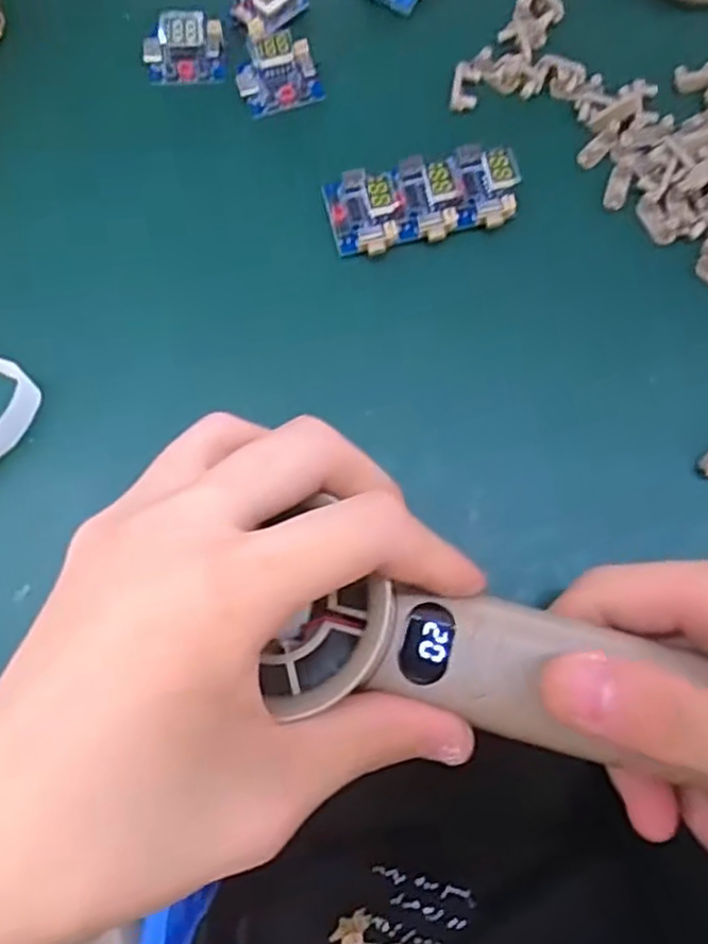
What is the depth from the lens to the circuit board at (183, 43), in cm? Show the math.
Edge pixels: (142, 47), (224, 47)
Physical size across the line of sight ≈ 3.1 cm
Apparent size = 224 - 142 = 82 px
Focal length ≈ 740 px
Distance from the camera = focal length * physical size / apparent size = 740 * 3.1 / 82 = 28.0 cm
